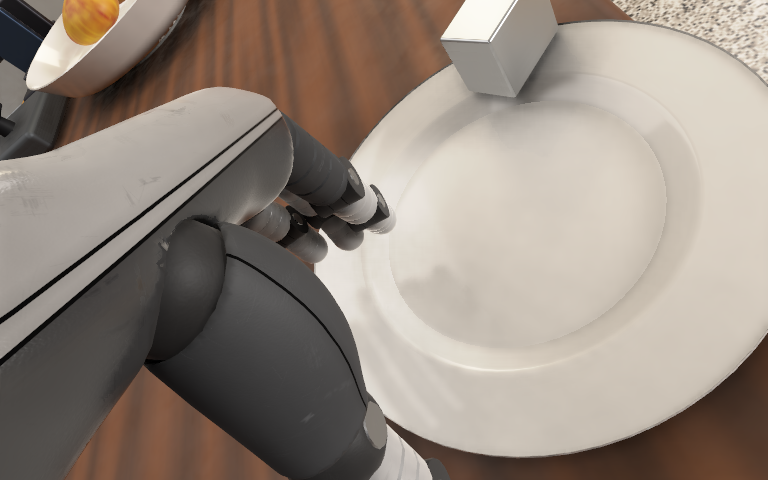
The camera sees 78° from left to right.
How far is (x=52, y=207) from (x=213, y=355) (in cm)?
4.0

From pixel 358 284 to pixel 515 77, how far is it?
169 millimetres

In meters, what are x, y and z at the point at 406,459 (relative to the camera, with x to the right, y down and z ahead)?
(0.007, 0.068, 0.147)

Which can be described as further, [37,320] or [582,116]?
[582,116]

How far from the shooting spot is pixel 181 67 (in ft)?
2.365

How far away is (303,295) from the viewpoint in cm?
11.0

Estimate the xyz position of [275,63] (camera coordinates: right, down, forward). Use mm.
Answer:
(-128, -209, 562)

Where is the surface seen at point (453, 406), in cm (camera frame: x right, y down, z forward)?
(3.6, 8.6, 24.5)

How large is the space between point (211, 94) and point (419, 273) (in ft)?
0.632

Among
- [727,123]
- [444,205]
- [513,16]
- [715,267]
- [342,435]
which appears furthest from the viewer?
[444,205]

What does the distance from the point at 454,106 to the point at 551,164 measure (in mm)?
91

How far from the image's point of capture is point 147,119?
4.53 inches

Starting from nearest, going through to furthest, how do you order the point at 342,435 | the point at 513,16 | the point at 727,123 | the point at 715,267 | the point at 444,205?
the point at 342,435
the point at 715,267
the point at 727,123
the point at 513,16
the point at 444,205

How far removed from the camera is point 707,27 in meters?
1.187

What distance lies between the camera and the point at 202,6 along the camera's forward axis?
2.617 ft

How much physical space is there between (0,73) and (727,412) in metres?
6.277

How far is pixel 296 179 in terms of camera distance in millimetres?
190

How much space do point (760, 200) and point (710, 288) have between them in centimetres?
4.7

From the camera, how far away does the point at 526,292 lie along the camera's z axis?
0.265 metres

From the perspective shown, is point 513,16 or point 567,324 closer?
point 567,324

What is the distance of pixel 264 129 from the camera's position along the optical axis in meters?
0.146

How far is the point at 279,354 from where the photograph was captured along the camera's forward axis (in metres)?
0.104

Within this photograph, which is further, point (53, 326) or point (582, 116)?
point (582, 116)
